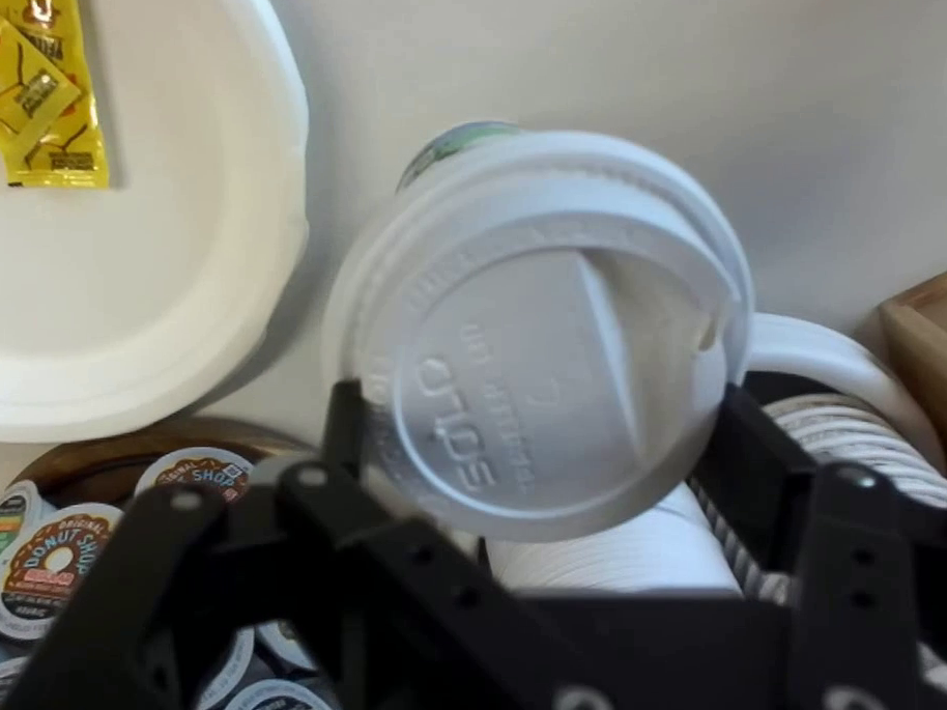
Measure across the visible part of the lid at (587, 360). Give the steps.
Actual size ≈ 8.3 cm
Opposite edges: (361, 231), (710, 431)
Size in the image = √((710 - 361)² + (431 - 231)²) = 402 px
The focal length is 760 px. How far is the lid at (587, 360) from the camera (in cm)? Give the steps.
Distance = focal length × actual size / size in the image = 760 × 8.3 / 402 = 15.7 cm
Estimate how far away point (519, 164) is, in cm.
13.9
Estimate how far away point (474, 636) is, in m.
0.079
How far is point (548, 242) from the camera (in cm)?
13.8
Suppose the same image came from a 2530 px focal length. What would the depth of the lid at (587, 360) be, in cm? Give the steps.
Distance = focal length × actual size / size in the image = 2530 × 8.3 / 402 = 52.2 cm
